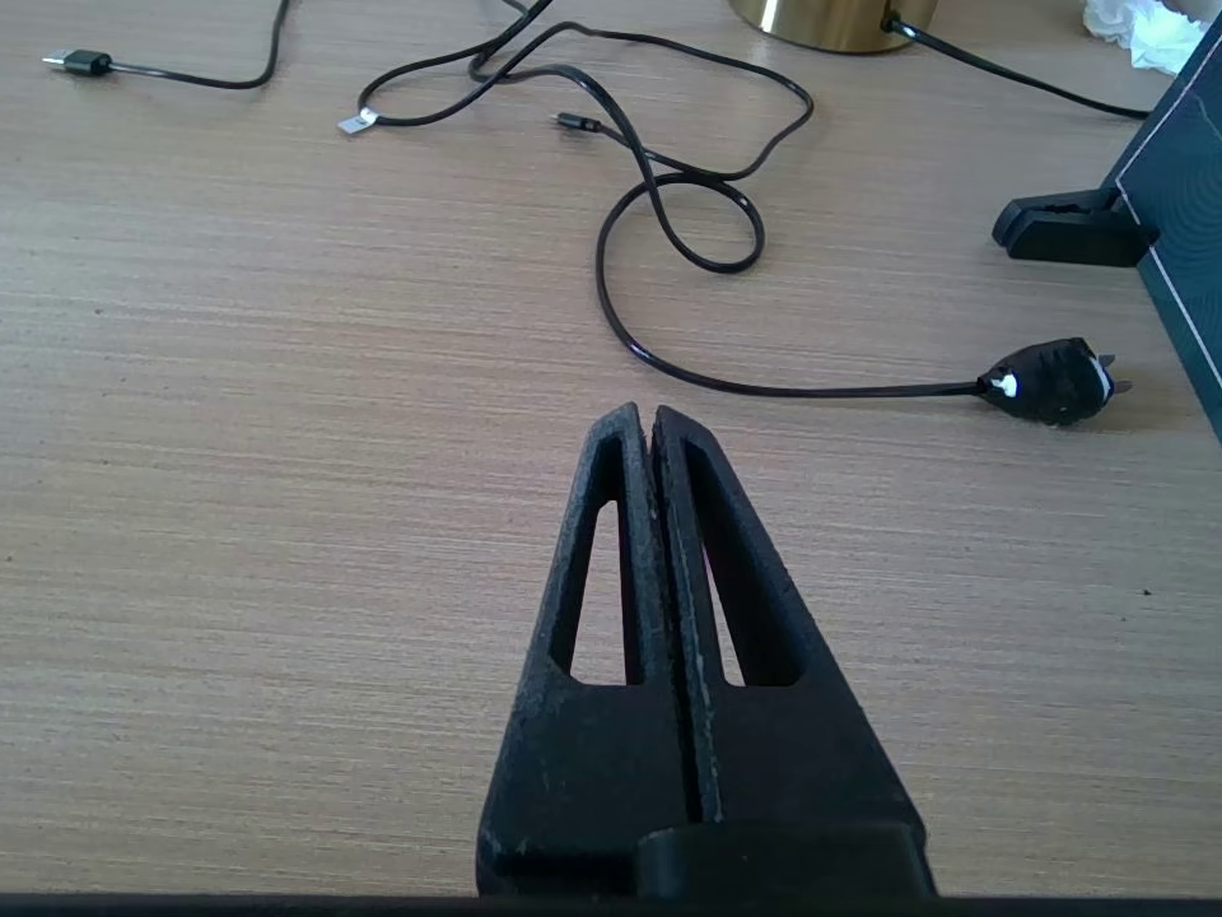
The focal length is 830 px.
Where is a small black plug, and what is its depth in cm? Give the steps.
Location: (1053, 386)
Edge pixels: (993, 404), (1109, 365)
Size in pixels = sqrt((1109 - 993)^2 + (404 - 365)^2) = 122 px
Physical size: about 4.3 cm
Depth = focal length * physical size / size in pixels = 830 * 4.3 / 122 = 29.3 cm
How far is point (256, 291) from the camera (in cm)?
32.1
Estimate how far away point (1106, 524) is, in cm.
27.9
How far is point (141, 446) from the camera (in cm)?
27.8
